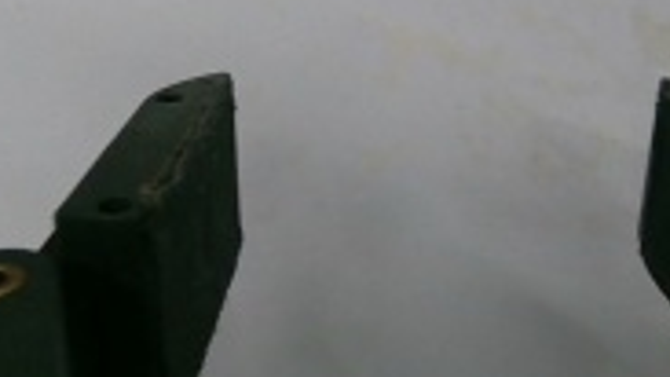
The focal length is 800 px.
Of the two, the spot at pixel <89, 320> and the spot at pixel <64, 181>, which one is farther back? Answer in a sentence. Of the two, the spot at pixel <89, 320> and the spot at pixel <64, 181>, the farther is the spot at pixel <64, 181>.
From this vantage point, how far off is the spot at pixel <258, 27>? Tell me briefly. The depth of the spot at pixel <258, 27> is 15 centimeters.
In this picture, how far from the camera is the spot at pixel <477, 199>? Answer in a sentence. The estimated depth of the spot at pixel <477, 199> from the camera is 13 centimeters.
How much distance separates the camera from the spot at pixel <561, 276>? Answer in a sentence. In camera coordinates, the spot at pixel <561, 276> has a depth of 13 centimeters.
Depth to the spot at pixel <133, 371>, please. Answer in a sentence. From the viewpoint of this photo, the spot at pixel <133, 371> is 7 centimeters away.
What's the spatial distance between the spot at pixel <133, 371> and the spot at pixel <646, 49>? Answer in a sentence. As the crow flies, the spot at pixel <133, 371> to the spot at pixel <646, 49> is 11 centimeters.
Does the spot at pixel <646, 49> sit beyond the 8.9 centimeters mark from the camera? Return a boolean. True
